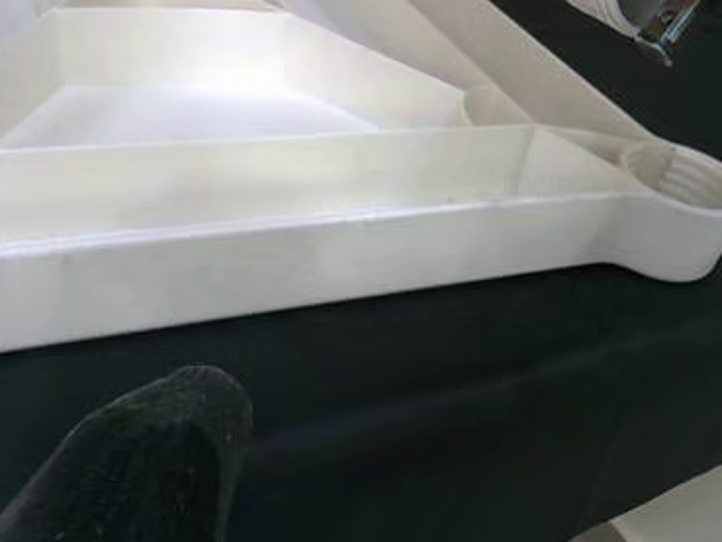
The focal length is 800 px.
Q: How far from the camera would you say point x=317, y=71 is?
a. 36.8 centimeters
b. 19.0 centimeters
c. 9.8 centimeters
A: a
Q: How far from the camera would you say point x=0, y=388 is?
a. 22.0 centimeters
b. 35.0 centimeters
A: a
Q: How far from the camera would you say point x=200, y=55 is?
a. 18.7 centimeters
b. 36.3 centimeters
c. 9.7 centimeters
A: b
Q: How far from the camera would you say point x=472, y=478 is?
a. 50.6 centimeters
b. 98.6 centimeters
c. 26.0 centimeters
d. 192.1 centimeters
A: c
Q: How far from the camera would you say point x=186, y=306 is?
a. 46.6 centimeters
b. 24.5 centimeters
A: b
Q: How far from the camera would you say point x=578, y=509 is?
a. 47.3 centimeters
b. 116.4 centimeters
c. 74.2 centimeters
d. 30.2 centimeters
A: d
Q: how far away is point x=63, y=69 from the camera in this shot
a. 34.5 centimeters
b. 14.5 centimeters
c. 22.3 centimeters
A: a
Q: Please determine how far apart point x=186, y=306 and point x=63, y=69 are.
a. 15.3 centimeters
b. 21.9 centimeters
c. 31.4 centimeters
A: a
